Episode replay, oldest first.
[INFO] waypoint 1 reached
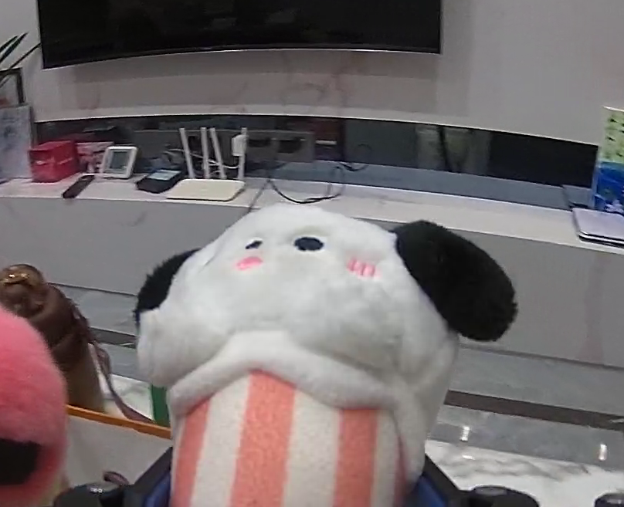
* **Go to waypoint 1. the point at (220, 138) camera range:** 1627 mm
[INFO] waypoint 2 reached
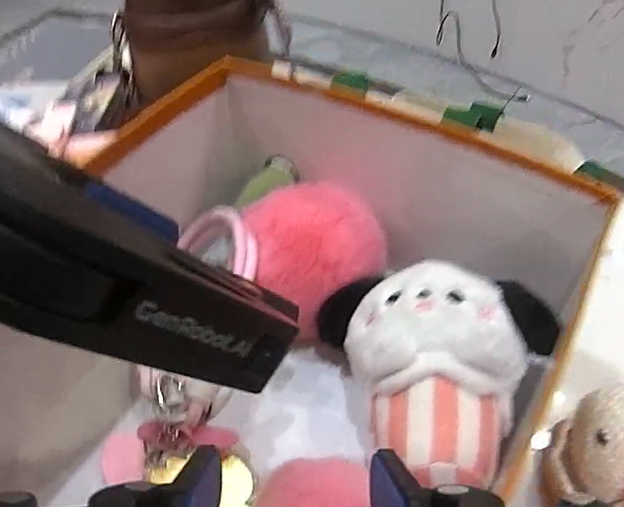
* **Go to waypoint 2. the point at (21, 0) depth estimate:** 2000 mm
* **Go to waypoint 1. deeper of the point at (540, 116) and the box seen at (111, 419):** the point at (540, 116)
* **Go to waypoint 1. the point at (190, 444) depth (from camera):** 108 mm
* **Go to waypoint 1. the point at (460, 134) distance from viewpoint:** 1544 mm
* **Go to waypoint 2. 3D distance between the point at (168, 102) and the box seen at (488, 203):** 165 mm
